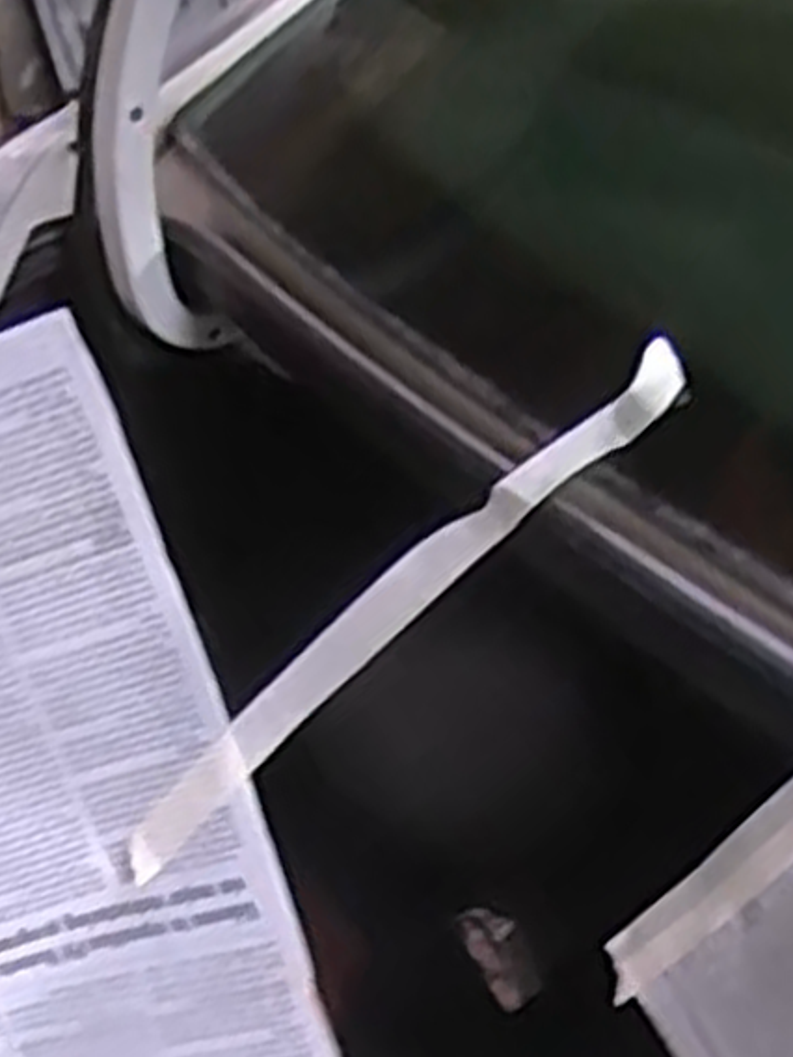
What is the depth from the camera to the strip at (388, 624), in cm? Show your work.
Edge pixels: (127, 853), (678, 352)
Actual size across the view ≈ 27.7 cm
Apparent size = √((678 - 127)² + (853 - 352)²) = 745 px
Focal length ≈ 1430 px
Distance from the camera = focal length · actual size / apparent size = 1430 · 27.7 / 745 = 53.2 cm
